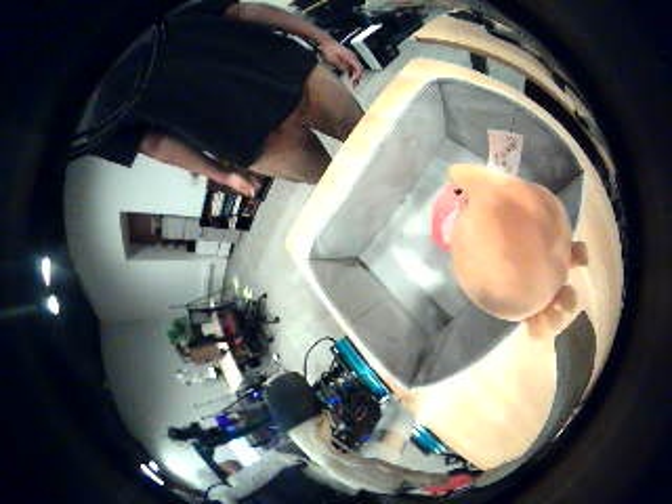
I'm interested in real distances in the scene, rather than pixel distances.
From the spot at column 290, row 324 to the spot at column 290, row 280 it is 1.8 feet.
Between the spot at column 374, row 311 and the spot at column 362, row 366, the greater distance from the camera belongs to the spot at column 362, row 366.
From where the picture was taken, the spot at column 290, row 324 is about 5.7 feet away.
